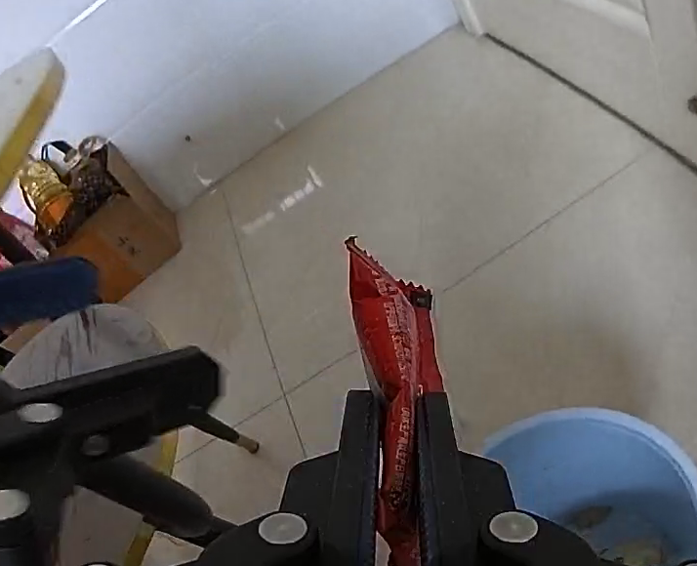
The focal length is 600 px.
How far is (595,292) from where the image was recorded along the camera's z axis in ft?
2.830

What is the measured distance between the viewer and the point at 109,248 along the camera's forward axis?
138.2 cm

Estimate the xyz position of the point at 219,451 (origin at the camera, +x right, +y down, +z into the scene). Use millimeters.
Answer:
(-235, 304, 1046)

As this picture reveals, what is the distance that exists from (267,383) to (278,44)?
2.800 feet

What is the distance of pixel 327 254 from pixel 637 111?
2.170ft

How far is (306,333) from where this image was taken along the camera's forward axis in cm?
111.7

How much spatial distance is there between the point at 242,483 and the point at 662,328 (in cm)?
71.3

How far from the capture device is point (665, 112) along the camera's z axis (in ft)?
2.839

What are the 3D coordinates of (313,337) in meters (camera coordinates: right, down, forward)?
(-0.064, 0.099, 1.100)

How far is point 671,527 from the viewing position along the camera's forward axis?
0.538 meters

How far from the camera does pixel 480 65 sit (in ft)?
4.410

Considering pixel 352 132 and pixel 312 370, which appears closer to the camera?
pixel 312 370

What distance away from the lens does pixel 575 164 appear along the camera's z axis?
40.44 inches

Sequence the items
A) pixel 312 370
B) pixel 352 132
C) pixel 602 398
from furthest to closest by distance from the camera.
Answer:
pixel 352 132, pixel 312 370, pixel 602 398

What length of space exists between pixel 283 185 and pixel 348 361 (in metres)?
0.580

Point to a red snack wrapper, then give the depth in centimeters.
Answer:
(395, 344), 11.8 centimeters

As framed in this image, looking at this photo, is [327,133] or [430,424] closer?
[430,424]

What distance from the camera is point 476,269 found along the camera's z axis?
1.003m
